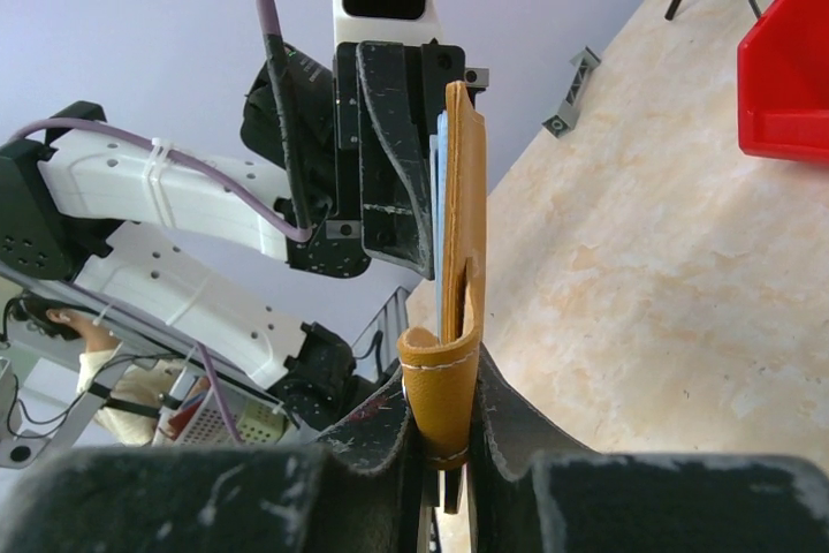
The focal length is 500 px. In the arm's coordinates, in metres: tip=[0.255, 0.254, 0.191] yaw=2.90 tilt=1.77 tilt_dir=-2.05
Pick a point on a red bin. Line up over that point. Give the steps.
Red bin: pixel (810, 121)
Where the gripper would land: below the image
Error right in the image ≈ 0.149 m
Error up in the image ≈ 0.160 m
Image right, in the arm's axes = (cos(yaw), sin(yaw)) = (cos(2.90), sin(2.90)) = (-0.971, 0.239)
Image up, in the arm's axes = (-sin(yaw), cos(yaw)) = (-0.239, -0.971)
Move = error right × image right + error up × image up = 0.149 × (-0.971, 0.239) + 0.160 × (-0.239, -0.971) = (-0.183, -0.120) m
Target = tip + move = (0.255, 0.254) + (-0.183, -0.120) = (0.072, 0.134) m
Length of the move = √((-0.183)² + (-0.120)²) = 0.219 m
Lined up already (within 0.02 m)? 0.219 ≥ 0.02, so no
